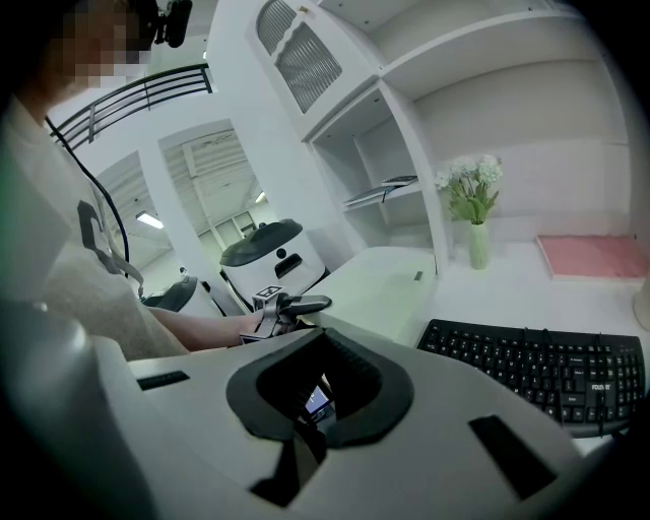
Of the pair the spot at pixel (307, 195) and the spot at pixel (316, 160), the one farther out is the spot at pixel (307, 195).
Of the pair the spot at pixel (353, 150) and the spot at pixel (281, 250), the one farther out is the spot at pixel (281, 250).
Of the pair the spot at pixel (315, 194) and the spot at pixel (450, 329), the one farther out is the spot at pixel (315, 194).
The vector from the spot at pixel (354, 254) to the spot at pixel (316, 160) has a length of 34.7 cm.
Seen from the camera, the spot at pixel (354, 254) lies at a depth of 55.9 cm.
